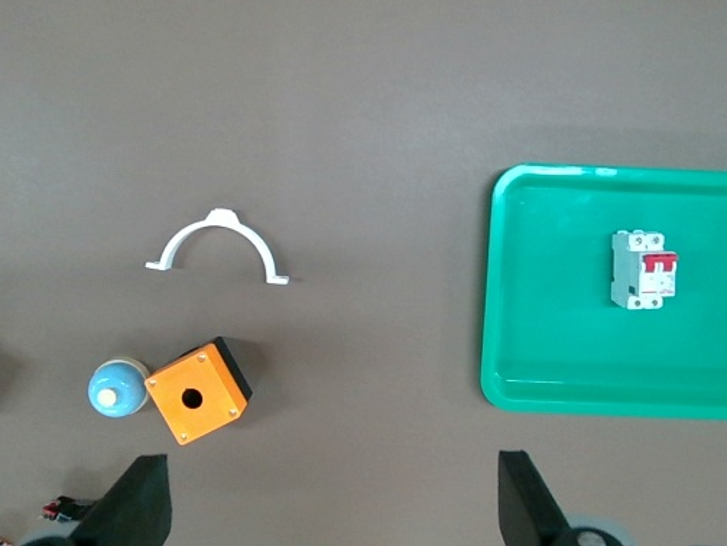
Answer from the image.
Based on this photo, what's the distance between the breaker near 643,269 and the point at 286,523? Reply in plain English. Just about 48.2 cm.
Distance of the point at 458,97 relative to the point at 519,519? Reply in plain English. Roughly 52.2 cm in a straight line.
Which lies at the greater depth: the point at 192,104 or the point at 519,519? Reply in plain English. The point at 192,104 is deeper.
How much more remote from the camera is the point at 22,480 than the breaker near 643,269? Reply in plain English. I'd say 11.9 cm.
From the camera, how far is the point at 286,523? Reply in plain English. Around 65.7 cm.
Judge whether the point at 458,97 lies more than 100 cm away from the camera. Nope.
